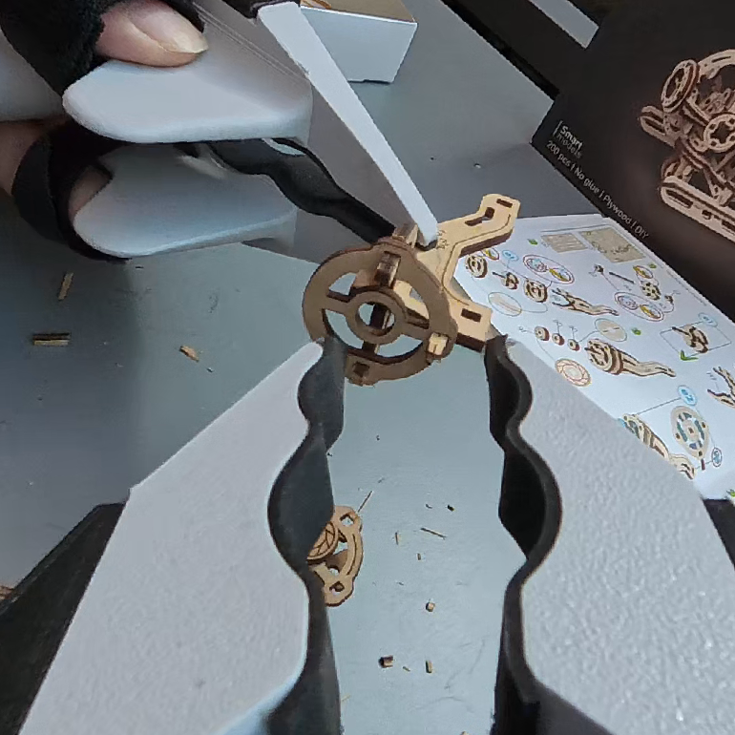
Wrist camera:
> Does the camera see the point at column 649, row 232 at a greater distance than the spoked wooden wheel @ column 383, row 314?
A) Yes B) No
A
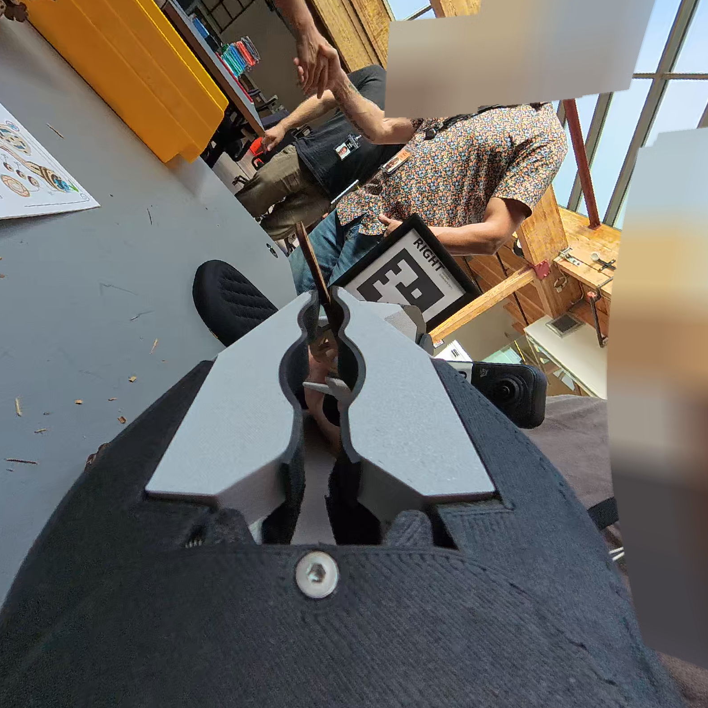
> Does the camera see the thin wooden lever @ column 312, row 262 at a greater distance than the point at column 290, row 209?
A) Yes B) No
B
